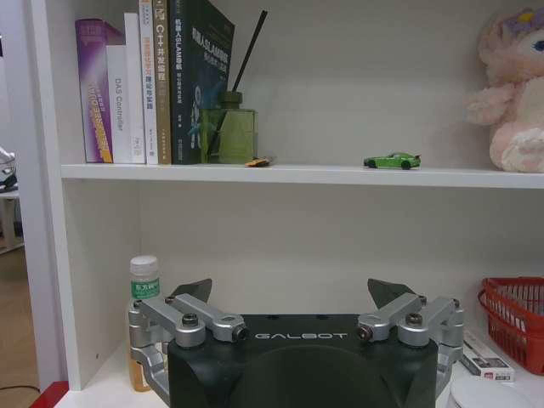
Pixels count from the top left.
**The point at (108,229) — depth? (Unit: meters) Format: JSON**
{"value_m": 0.585}

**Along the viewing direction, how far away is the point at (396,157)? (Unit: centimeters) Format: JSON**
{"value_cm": 49.7}

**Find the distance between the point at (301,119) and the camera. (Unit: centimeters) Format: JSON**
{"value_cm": 66.6}

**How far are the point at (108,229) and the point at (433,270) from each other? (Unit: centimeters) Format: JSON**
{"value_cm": 65.0}

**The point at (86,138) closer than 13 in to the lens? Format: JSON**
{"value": false}

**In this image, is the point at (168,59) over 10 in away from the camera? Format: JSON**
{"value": true}

